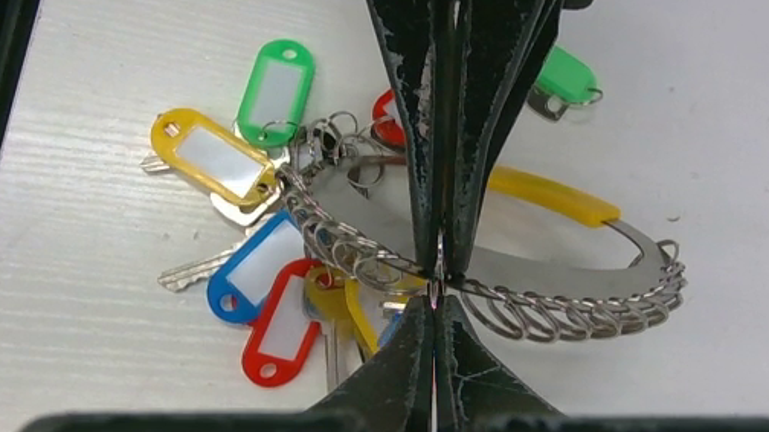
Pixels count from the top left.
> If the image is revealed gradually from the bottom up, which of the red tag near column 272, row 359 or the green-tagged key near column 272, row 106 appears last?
The green-tagged key.
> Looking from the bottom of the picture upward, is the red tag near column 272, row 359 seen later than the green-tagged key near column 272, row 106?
No.
